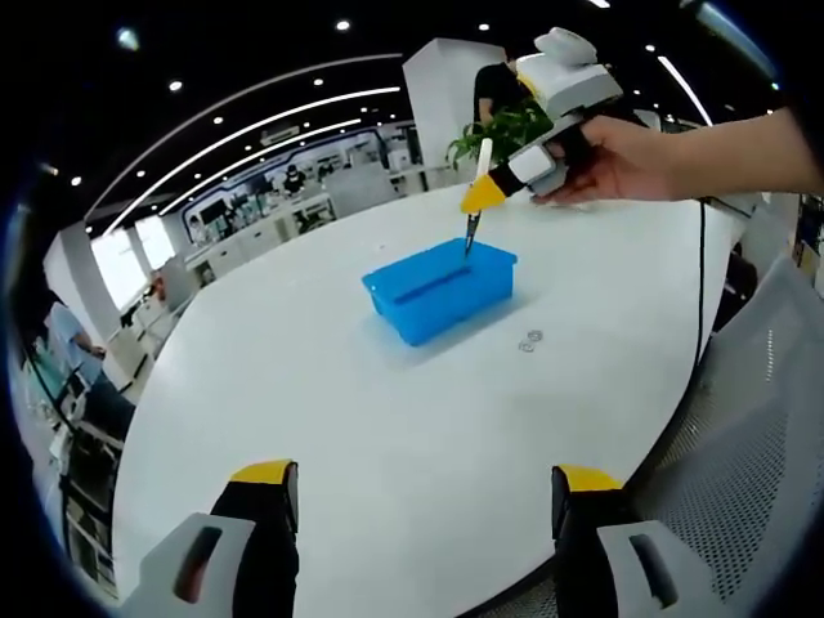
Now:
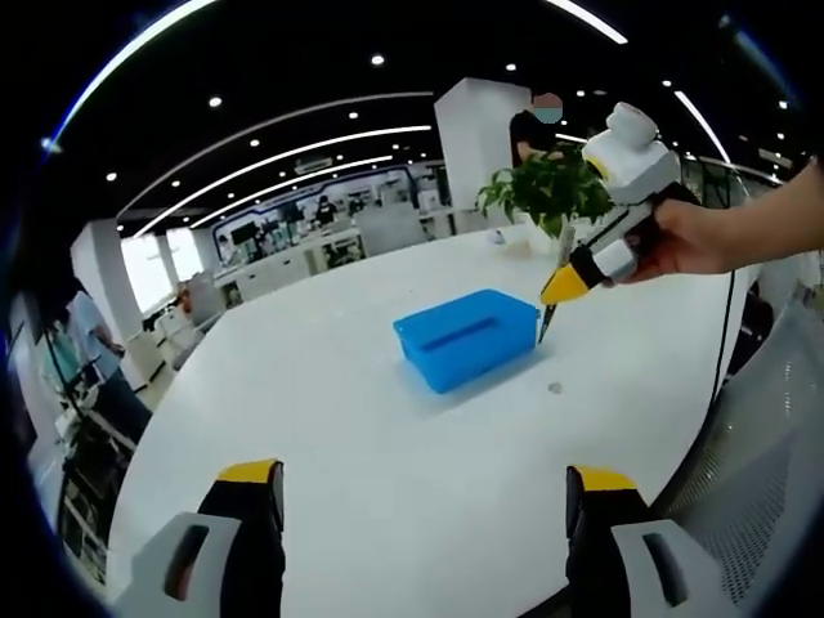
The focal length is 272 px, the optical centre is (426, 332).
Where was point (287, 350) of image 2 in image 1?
[260, 320]
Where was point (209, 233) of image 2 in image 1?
[178, 217]
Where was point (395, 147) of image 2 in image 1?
[364, 110]
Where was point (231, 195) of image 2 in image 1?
[197, 175]
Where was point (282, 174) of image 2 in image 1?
[248, 148]
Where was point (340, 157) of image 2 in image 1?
[307, 125]
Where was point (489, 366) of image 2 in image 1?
[465, 315]
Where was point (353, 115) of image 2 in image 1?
[318, 81]
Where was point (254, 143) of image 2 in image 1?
[217, 120]
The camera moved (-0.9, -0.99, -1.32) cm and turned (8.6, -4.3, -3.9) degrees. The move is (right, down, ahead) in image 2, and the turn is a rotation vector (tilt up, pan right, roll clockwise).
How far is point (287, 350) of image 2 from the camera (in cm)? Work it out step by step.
Match in image 1: (260, 320)
Lens distortion: too large to triangulate
Depth by eye ≈ 48.2 cm
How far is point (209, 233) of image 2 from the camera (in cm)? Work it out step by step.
Match in image 1: (178, 217)
Lens distortion: too large to triangulate
Depth by eye ≈ 397.1 cm
